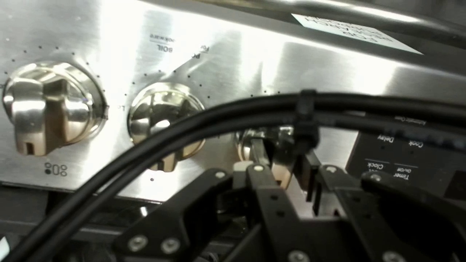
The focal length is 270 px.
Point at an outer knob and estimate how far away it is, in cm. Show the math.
Location: (50, 106)
Edges: (38, 61), (68, 145)
Size in the image = √((68 − 38)² + (145 − 61)²) = 89 px
Actual size ≈ 5.0 cm
Depth = focal length × actual size / size in the image = 270 × 5.0 / 89 = 15.2 cm
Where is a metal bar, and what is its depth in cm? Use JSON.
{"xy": [364, 11], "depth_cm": 26.6}
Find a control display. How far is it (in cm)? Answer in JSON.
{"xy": [397, 160], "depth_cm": 20.6}
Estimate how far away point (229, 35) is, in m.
0.16
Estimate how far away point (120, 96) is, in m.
0.17
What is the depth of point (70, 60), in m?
0.16
